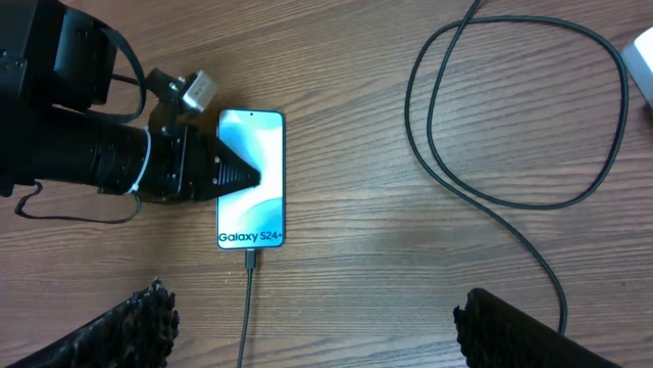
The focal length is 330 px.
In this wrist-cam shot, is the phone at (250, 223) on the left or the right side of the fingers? left
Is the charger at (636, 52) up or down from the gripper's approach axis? up
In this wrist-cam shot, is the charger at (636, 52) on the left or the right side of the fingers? right
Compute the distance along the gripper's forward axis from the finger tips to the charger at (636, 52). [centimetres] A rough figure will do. about 24 centimetres
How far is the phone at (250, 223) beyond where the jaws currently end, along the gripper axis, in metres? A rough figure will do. about 0.25 metres
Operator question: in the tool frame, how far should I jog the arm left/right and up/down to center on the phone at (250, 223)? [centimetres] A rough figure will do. left 8 centimetres, then down 12 centimetres
